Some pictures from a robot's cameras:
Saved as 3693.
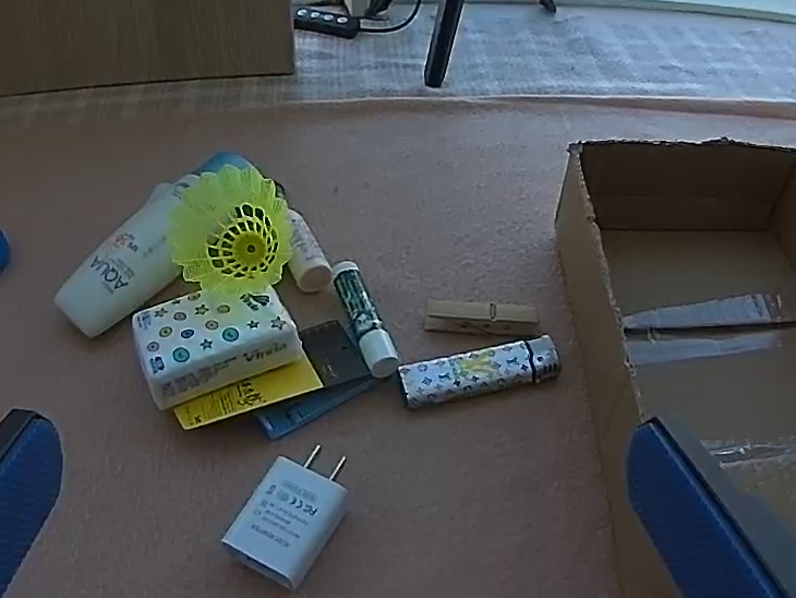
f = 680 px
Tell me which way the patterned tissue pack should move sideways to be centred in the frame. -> right
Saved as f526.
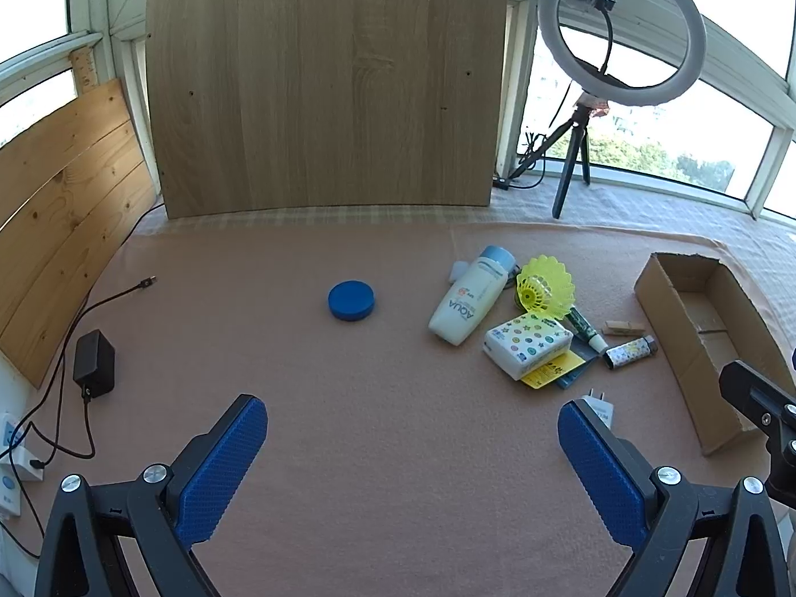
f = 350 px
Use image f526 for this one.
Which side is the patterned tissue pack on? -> right
